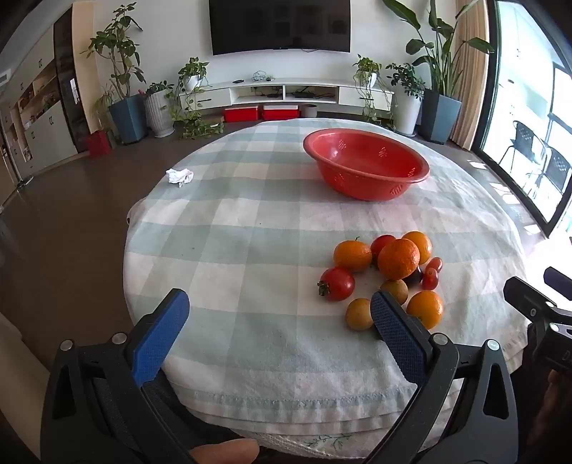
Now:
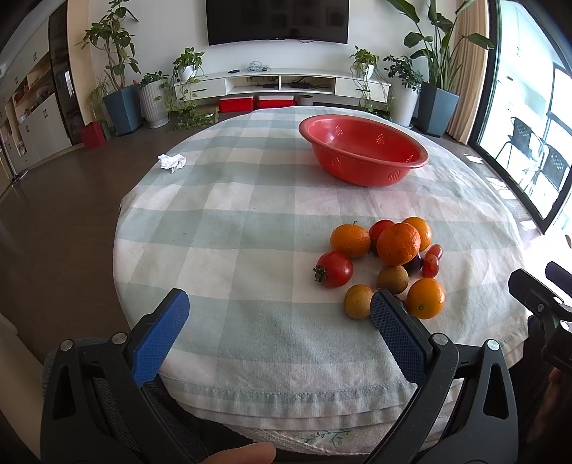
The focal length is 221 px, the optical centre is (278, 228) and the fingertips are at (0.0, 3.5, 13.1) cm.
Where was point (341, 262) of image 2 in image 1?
[344, 277]
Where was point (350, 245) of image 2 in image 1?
[352, 260]
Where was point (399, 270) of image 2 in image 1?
[399, 284]
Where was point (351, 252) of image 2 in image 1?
[353, 267]
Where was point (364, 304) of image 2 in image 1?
[364, 317]
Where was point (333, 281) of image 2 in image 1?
[336, 295]
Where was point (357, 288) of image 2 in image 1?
[358, 302]
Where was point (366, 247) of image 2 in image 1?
[368, 262]
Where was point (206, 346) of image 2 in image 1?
[215, 356]
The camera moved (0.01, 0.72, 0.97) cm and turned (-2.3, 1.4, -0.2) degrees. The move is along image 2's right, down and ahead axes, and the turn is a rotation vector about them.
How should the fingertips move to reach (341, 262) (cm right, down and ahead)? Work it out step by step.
In image 1: (344, 277)
Lens distortion: small
With the camera's turn undone = (344, 277) rotated by (2.3, -1.4, 0.2) degrees = (338, 268)
Shift in y = 268 - 262 = 6 px, too small to triangulate
Estimated depth ≈ 17.5 cm
Right of the camera ≈ 5.2 cm
Down from the camera ≈ 2.8 cm
From the fingertips = (right, down, depth) - fingertips = (5.2, 2.8, 17.5) - (0.0, 3.5, 13.1) = (5.2, -0.7, 4.4) cm
Would the fingertips close on that exact spot? no
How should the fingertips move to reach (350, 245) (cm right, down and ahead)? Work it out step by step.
In image 1: (352, 260)
Lens distortion: small
With the camera's turn undone = (352, 260) rotated by (2.3, -1.4, 0.2) degrees = (346, 251)
Shift in y = 251 - 245 = 6 px, too small to triangulate
Estimated depth ≈ 18.6 cm
Right of the camera ≈ 6.2 cm
Down from the camera ≈ 1.5 cm
From the fingertips = (right, down, depth) - fingertips = (6.2, 1.5, 18.6) - (0.0, 3.5, 13.1) = (6.2, -2.0, 5.5) cm
Would the fingertips close on that exact spot? no
